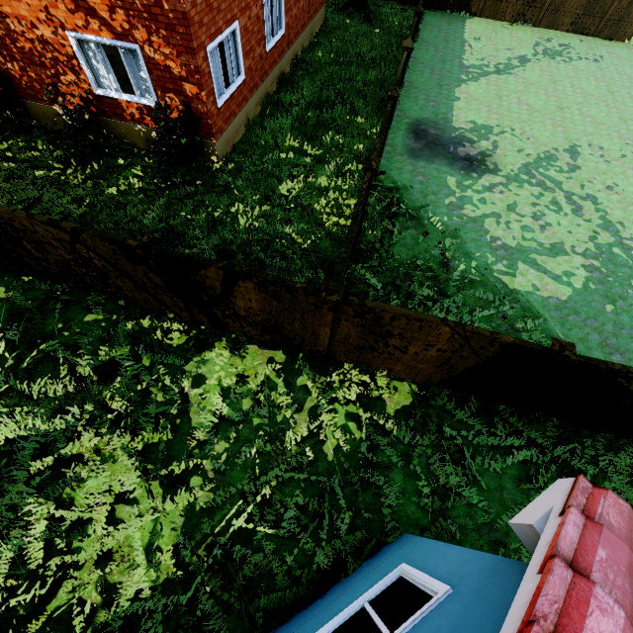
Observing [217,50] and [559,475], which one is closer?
[559,475]

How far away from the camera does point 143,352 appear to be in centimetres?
657

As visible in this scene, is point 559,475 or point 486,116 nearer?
point 559,475

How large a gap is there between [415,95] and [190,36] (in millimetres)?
9613

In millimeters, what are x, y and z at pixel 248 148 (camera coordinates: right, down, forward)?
(-2253, -5574, 10523)

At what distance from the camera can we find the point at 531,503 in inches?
99.6

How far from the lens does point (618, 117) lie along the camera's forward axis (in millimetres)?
13234

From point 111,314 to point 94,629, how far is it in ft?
17.8

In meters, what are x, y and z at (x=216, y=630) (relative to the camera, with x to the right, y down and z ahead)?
(-1.46, 4.58, 4.62)

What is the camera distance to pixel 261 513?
536 cm

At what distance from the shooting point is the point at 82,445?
5785 mm

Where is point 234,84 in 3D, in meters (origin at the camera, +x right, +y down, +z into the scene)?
(-2.48, -7.05, 9.62)

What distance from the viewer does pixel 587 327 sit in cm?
769

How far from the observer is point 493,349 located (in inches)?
194

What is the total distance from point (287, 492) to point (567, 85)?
20264 millimetres

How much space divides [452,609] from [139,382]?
6.18 meters

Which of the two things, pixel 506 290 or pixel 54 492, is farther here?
pixel 506 290

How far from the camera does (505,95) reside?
13.7 meters

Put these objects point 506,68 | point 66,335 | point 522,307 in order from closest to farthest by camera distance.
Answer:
point 66,335 → point 522,307 → point 506,68

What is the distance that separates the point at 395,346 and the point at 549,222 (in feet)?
25.2

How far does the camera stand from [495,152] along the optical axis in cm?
1135

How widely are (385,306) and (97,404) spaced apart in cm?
567

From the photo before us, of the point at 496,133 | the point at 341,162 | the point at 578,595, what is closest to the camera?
the point at 578,595
